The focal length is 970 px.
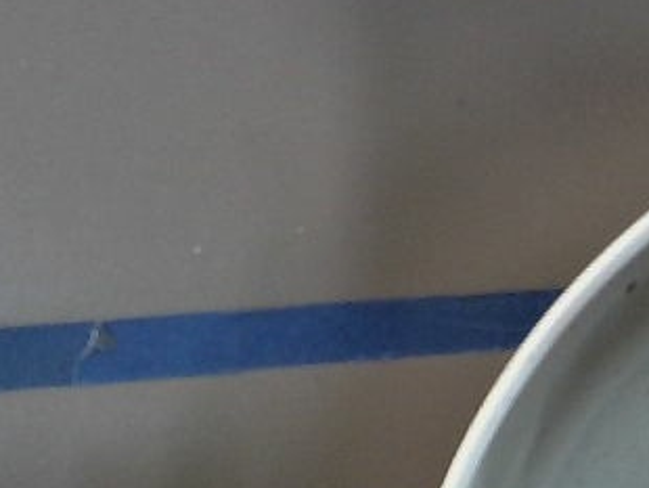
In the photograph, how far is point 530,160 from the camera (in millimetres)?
160

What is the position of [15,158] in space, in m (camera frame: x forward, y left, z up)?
(0.146, 0.046, 0.013)

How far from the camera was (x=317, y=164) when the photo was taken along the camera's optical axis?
0.505 feet

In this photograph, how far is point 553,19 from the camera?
159 mm

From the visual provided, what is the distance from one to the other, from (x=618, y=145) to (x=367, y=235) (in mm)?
44

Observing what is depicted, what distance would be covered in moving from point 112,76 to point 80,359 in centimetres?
4.3

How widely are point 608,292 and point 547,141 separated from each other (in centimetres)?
2.6

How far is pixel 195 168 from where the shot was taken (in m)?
0.151

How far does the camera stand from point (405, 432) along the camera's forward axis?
0.160 metres

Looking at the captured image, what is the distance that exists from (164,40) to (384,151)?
37mm

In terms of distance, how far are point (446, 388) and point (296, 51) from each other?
59mm

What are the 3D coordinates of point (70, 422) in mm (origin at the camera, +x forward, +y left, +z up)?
(150, 40, -28)

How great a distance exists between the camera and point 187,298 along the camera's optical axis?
0.499ft

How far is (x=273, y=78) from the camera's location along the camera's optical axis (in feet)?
0.497

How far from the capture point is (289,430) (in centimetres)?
15.7

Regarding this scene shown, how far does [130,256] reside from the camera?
0.150 metres

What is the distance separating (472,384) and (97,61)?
7.8cm

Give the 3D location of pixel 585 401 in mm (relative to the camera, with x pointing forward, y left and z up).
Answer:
(163, -44, -27)
